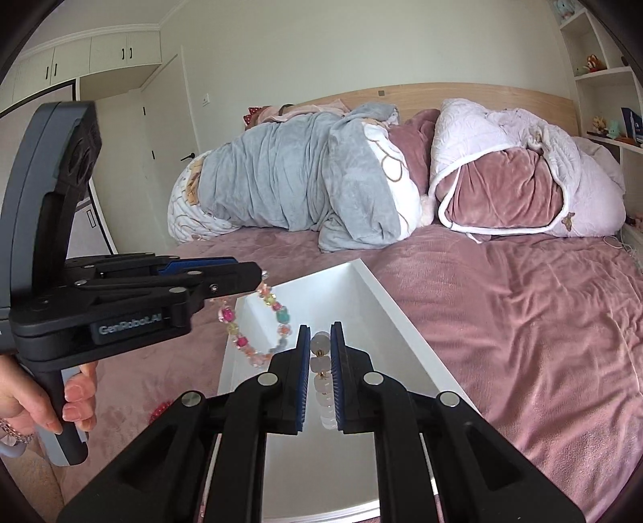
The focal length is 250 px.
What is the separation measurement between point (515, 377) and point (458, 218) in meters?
0.45

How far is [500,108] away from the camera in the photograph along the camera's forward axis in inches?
28.01

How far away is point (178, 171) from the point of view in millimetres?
1913

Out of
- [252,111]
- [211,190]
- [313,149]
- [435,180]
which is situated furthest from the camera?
[252,111]

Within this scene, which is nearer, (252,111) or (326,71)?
(326,71)

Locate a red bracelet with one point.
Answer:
[160,410]

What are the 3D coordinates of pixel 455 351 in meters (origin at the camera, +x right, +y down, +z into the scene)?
(0.184, 0.114, 0.289)

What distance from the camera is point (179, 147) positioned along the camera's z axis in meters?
1.76

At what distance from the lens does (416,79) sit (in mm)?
860

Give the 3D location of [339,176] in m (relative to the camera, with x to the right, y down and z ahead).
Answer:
(0.044, -0.220, 0.569)

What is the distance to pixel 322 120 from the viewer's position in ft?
2.44

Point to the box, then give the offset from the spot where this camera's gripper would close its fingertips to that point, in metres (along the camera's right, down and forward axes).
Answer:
(385, 305), offset (0.063, 0.001, 0.109)

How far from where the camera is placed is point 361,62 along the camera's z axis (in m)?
0.92

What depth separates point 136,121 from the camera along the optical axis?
67.64 inches

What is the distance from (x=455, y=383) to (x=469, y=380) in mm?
164

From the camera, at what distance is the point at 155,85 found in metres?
1.51

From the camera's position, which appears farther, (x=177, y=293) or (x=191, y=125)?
(x=191, y=125)

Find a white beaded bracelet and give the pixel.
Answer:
(323, 378)

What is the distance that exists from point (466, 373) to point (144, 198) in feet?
9.39

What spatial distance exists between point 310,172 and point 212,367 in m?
0.62
